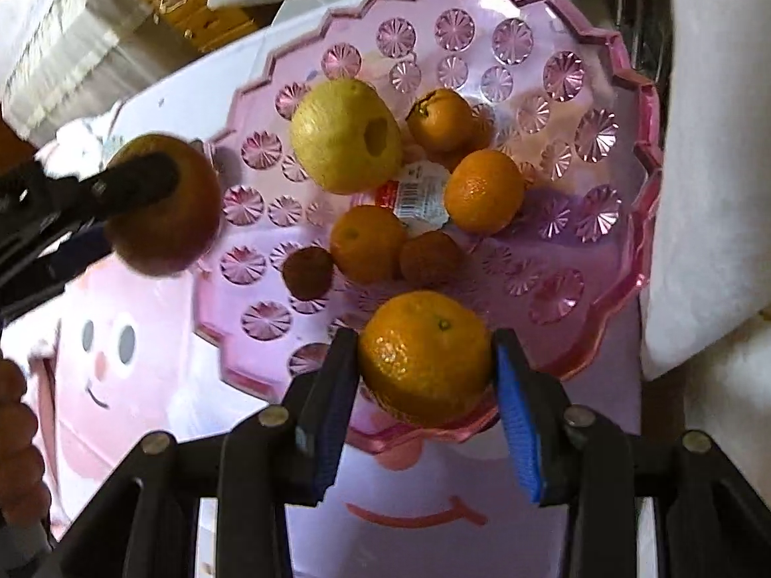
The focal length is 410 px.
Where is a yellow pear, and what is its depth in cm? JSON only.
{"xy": [343, 138], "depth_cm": 21.3}
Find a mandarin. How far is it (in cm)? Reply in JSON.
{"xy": [426, 358], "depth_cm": 10.7}
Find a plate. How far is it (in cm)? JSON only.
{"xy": [615, 201], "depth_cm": 16.7}
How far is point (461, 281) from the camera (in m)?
0.219
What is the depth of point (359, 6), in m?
0.253
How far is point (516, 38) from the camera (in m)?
0.223
